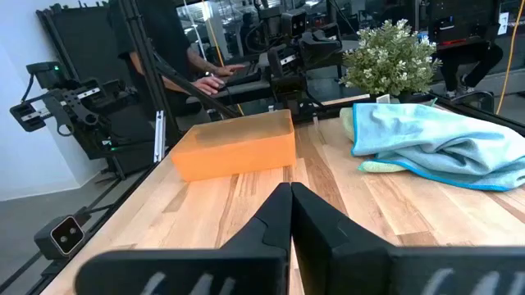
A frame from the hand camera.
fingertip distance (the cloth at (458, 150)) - 38.6 centimetres
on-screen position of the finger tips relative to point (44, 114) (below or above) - below
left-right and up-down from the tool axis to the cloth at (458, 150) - 26.9 centimetres to the right, 8.1 centimetres down
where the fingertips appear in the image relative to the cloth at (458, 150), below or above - below
